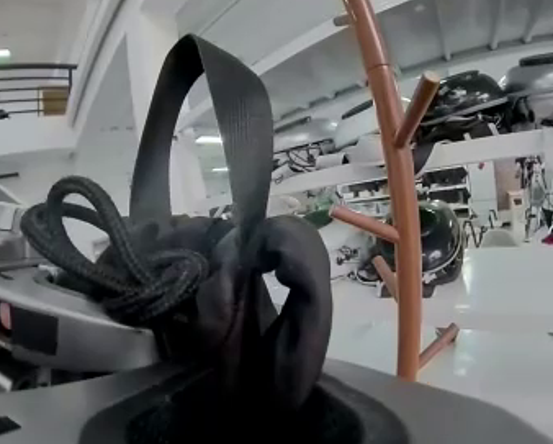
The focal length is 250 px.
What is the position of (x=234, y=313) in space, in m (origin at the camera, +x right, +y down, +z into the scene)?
(-0.015, 0.035, 0.090)

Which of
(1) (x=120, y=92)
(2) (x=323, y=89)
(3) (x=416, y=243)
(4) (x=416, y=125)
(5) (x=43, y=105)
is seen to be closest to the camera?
(4) (x=416, y=125)

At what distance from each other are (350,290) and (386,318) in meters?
0.188

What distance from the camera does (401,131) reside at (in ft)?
0.844

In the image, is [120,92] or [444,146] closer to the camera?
[444,146]

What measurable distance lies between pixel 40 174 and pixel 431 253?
15.608 ft

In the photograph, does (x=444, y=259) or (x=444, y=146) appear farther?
(x=444, y=259)

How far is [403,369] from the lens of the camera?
332 millimetres

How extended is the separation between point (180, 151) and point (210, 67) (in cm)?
128.7

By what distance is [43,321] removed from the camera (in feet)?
0.252

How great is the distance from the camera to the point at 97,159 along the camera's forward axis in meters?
3.436

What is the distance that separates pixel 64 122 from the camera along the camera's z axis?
2571mm

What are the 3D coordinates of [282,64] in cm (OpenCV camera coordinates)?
(3.0, -54.4, 78.4)

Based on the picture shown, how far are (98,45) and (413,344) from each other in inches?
103.71

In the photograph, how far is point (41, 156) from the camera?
2.608 metres

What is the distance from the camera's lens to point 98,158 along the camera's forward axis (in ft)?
11.324

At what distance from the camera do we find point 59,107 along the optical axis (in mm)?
2582

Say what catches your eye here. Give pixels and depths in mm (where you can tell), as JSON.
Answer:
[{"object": "rack", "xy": [390, 135], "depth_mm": 279}, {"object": "braided cord", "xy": [105, 249]}]
